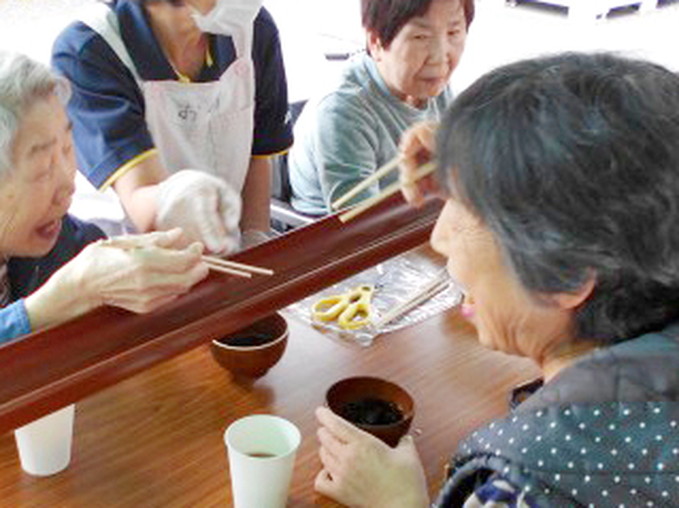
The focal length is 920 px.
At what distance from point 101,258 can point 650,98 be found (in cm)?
68

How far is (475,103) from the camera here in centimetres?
107

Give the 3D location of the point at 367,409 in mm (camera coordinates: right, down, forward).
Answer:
(44, 255, 1516)

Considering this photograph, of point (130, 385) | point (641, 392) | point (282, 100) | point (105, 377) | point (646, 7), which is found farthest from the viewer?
point (646, 7)

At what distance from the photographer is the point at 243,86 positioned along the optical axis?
2.46 metres

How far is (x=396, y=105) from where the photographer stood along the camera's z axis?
267cm

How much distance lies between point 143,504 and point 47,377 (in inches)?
22.5

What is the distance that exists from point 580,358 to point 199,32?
1.51 m

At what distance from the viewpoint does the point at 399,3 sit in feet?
8.17

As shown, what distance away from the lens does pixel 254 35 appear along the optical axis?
2462mm

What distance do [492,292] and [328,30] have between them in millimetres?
7287

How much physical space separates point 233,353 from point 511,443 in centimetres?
67

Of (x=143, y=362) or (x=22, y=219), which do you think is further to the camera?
(x=22, y=219)

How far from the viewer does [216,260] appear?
97 centimetres

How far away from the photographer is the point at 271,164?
2.74m

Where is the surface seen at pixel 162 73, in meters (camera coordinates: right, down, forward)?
(-0.44, -0.45, 2.26)

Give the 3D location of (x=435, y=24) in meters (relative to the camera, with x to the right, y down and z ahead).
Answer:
(0.26, -0.62, 2.51)

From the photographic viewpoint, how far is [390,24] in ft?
8.31

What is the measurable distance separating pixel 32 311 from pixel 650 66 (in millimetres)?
842

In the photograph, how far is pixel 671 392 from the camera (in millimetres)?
1006

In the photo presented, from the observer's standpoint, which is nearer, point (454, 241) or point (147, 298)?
point (147, 298)

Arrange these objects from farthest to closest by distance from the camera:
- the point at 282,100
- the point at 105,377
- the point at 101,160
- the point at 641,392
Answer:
the point at 282,100, the point at 101,160, the point at 641,392, the point at 105,377
